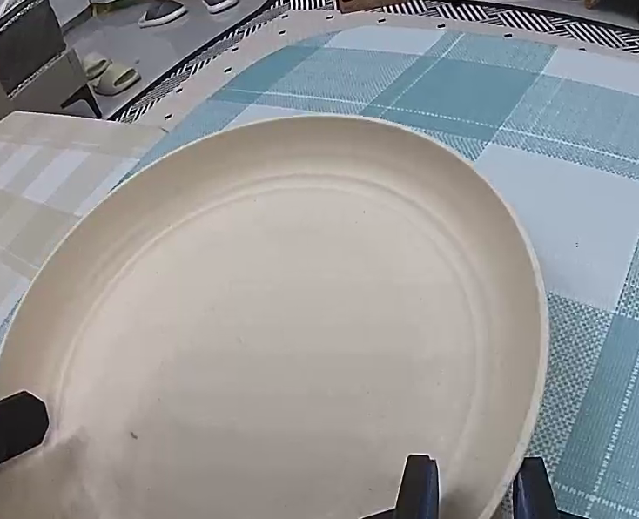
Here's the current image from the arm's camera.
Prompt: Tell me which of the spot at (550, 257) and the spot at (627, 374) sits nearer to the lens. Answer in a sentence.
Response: Between the spot at (550, 257) and the spot at (627, 374), the lens is nearest to the spot at (627, 374).

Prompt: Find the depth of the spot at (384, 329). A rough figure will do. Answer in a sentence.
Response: From the lens, the spot at (384, 329) is about 17 cm away.

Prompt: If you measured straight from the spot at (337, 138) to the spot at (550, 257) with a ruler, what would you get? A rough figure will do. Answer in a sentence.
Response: From the spot at (337, 138) to the spot at (550, 257) it is 10 cm.

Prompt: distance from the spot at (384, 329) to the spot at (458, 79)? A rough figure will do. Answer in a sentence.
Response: The direct distance between the spot at (384, 329) and the spot at (458, 79) works out to 18 cm.

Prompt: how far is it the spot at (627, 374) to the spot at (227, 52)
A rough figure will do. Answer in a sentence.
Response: The spot at (627, 374) and the spot at (227, 52) are 182 cm apart.

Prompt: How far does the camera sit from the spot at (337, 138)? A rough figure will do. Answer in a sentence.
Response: The range from the camera to the spot at (337, 138) is 21 cm.

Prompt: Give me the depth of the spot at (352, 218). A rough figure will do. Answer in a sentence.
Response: The z-distance from the camera to the spot at (352, 218) is 20 cm.

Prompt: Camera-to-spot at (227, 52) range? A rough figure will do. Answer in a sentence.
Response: From the look of it, the spot at (227, 52) is 175 cm from the camera.

